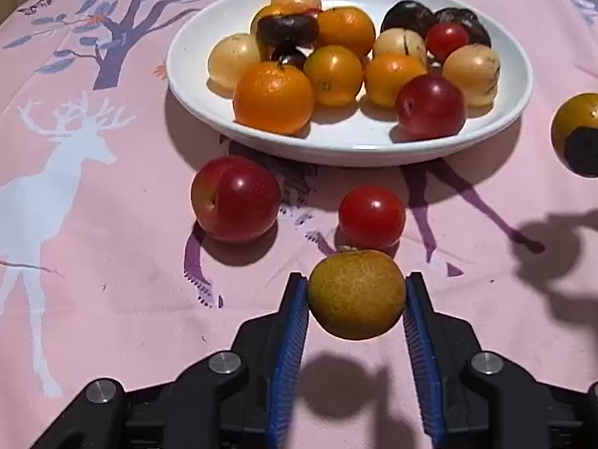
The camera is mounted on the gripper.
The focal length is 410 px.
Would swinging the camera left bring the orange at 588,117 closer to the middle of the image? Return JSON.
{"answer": "no"}
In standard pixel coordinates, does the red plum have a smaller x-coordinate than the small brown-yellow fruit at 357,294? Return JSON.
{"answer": "yes"}
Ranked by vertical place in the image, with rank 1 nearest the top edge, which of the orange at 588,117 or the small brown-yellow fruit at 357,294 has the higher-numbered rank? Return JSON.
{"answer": "the small brown-yellow fruit"}
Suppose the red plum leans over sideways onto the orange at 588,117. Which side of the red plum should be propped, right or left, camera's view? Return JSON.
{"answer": "right"}
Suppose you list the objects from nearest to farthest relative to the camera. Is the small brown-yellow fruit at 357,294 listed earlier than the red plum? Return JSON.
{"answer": "yes"}
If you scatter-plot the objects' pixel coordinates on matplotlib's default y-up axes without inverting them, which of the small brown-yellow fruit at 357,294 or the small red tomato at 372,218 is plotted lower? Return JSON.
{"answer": "the small red tomato"}
